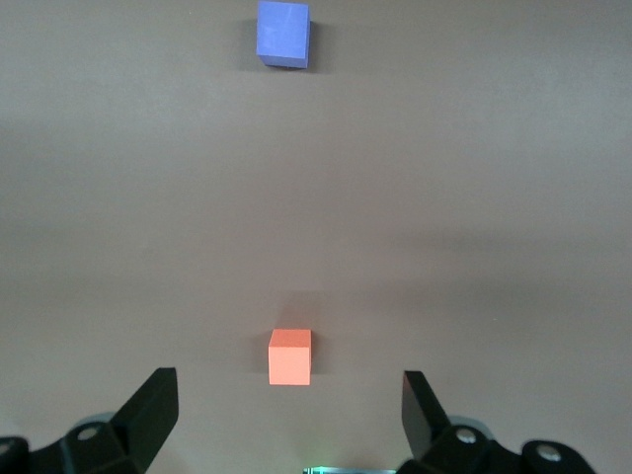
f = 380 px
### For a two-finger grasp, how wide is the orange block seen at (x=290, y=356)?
The true width of the orange block seen at (x=290, y=356) is 6.5 centimeters.

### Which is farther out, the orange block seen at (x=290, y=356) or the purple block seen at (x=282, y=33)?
For the orange block seen at (x=290, y=356) versus the purple block seen at (x=282, y=33), the deeper object is the orange block.

